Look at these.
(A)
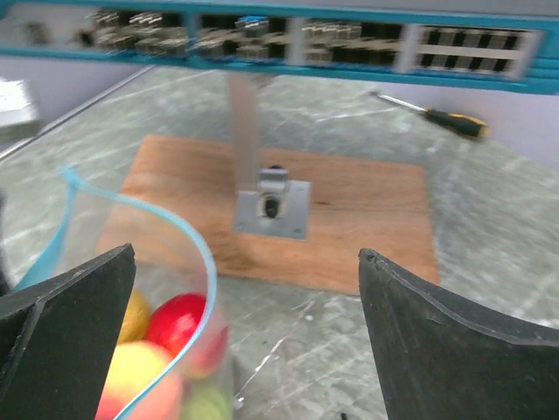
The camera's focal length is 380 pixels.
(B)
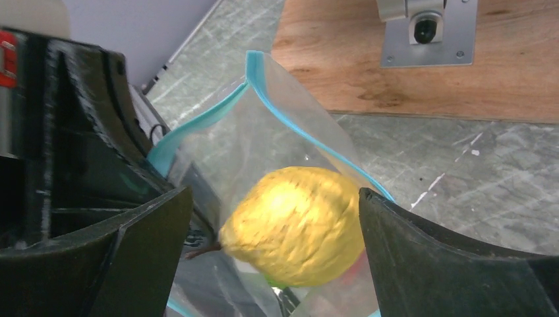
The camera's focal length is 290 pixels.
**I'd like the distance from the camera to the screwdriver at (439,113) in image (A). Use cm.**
about 65.4 centimetres

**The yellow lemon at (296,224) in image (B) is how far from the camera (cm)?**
about 17.2 centimetres

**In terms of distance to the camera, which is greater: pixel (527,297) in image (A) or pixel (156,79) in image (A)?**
pixel (156,79) in image (A)

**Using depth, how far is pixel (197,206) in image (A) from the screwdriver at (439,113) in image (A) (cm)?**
about 43.6 centimetres

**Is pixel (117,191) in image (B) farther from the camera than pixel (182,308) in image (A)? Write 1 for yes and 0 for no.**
0

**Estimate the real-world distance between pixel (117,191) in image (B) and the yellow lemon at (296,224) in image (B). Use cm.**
about 10.0 centimetres

